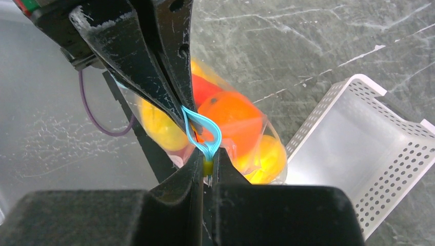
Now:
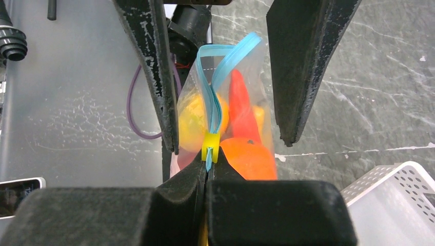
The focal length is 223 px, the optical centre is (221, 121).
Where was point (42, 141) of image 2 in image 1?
[27, 172]
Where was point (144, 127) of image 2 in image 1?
[113, 125]
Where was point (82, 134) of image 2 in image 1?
[60, 152]
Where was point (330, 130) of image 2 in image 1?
[283, 66]
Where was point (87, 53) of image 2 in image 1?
[21, 73]
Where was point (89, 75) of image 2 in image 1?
[35, 95]
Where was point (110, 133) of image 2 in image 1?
[84, 142]
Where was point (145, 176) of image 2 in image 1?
[133, 167]
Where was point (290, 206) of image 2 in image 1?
on the gripper
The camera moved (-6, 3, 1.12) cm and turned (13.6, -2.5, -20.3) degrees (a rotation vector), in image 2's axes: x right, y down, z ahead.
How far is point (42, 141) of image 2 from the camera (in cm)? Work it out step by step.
Same point in image 1: (27, 172)
Lens distortion: small
With the camera's turn undone = (27, 172) rotated by (-13.6, 2.5, 20.3) degrees = (20, 155)
Disparity in x = 20 - 42 = -22 px
Pixels from centre = 20 - 221 = -201 px
Depth = (focal length * move right - pixels from centre * move ahead) / disparity = (223 * (-6) - (-201) * 1.12) / (-22) = (-1338 - (-225.12)) / (-22) = -1112.88 / (-22) = 50.6 cm
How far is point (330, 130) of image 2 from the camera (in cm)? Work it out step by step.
Same point in image 1: (283, 66)
Lens distortion: small
With the camera's turn undone = (283, 66) rotated by (-13.6, 2.5, 20.3) degrees = (298, 145)
Disparity in x = 298 - 330 = -32 px
Pixels from centre = 298 - 221 = 77 px
Depth = (focal length * move right - pixels from centre * move ahead) / disparity = (223 * (-6) - 77 * 1.12) / (-32) = (-1338 - 86.24) / (-32) = -1424.24 / (-32) = 44.5 cm
